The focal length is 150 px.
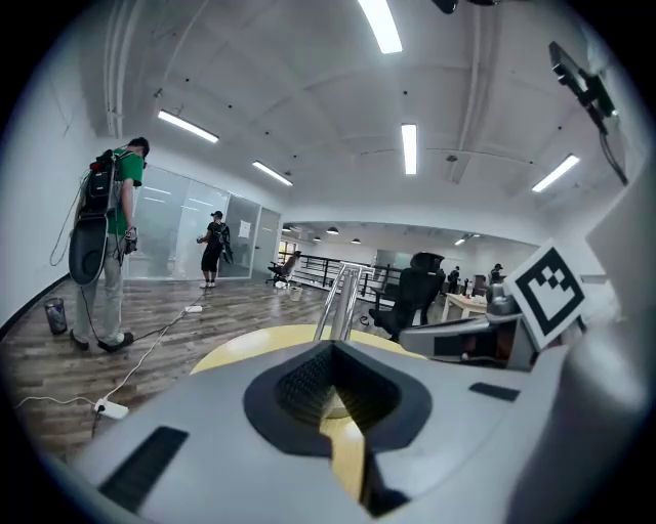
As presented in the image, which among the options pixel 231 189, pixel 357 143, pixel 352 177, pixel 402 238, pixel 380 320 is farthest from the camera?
pixel 402 238

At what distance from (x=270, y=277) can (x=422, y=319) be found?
16.262 feet

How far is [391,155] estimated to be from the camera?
310.4 cm

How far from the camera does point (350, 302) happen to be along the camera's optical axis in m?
0.252

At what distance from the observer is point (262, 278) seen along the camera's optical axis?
500.1 cm

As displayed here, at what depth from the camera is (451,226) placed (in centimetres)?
312.4

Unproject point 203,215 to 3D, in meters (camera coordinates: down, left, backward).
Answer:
(-1.183, 3.158, -3.115)

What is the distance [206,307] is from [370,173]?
489.2 centimetres

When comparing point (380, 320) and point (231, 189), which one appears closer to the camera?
point (380, 320)

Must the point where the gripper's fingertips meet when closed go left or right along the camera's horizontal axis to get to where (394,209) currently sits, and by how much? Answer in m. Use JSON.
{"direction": "right", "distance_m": 1.631}

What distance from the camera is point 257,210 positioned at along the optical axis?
4.465 meters

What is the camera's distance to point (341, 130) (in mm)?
2734

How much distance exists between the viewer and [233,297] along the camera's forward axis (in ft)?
8.643

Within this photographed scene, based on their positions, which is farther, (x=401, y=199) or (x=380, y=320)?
(x=401, y=199)

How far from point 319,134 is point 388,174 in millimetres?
2107

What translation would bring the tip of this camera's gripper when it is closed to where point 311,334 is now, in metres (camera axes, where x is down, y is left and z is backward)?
(0.199, 0.078, -0.407)

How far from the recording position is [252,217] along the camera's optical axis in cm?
435.1

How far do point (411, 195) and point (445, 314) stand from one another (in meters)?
2.995

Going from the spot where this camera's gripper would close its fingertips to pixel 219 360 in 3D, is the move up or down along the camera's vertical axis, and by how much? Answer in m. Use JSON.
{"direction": "down", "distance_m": 0.174}

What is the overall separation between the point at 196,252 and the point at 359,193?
458.1 centimetres

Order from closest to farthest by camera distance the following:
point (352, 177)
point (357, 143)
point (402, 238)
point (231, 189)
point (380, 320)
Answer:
point (380, 320)
point (357, 143)
point (231, 189)
point (352, 177)
point (402, 238)

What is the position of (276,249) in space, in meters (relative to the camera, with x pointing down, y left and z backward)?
(-0.496, 1.960, -5.361)

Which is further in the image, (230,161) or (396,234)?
(396,234)

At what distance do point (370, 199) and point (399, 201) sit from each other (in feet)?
2.553

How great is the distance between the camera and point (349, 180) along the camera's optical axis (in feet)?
14.095

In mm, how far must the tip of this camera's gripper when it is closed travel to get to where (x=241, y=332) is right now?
1948

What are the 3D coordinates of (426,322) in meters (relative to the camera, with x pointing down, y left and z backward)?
(0.614, -0.978, -1.379)
